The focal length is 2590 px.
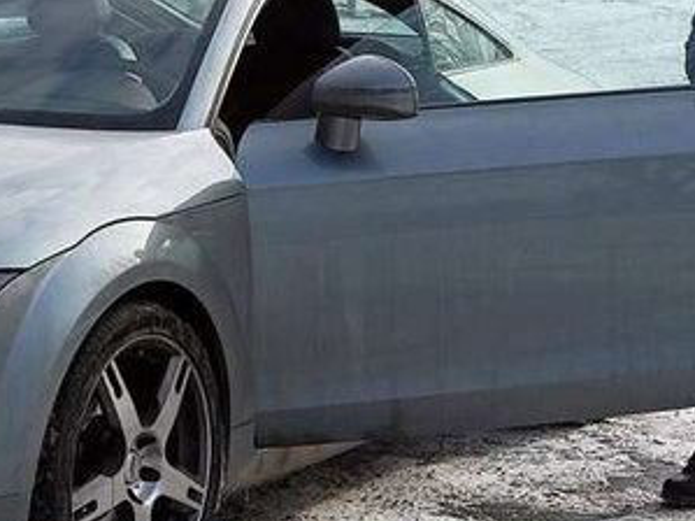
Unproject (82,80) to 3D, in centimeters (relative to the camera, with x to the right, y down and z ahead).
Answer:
(-57, -39, 554)

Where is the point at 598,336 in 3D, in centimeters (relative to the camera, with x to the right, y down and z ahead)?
(54, 16, 567)

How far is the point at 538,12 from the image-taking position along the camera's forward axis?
633cm

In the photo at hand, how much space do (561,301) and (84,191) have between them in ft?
3.95

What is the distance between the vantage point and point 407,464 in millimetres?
6559

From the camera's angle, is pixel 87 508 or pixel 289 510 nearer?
pixel 87 508

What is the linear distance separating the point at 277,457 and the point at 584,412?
0.68 meters

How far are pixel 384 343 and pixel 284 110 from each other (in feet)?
1.79

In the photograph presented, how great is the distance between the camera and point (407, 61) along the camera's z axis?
6140mm

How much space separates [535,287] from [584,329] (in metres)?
0.15

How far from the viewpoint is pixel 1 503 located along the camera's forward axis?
4577 millimetres

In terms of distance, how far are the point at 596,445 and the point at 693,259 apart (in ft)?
4.04

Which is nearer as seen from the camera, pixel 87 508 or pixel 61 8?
pixel 87 508

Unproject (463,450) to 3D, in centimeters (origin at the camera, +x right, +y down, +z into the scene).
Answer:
(30, 49, 673)

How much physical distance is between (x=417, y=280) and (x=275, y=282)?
326 mm

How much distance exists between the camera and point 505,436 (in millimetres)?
6947

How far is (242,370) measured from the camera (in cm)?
527

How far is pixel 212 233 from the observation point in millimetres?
5155

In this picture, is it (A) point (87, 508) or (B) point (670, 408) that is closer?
(A) point (87, 508)

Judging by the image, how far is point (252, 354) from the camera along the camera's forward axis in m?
5.30

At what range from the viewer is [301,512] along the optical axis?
6.03 meters
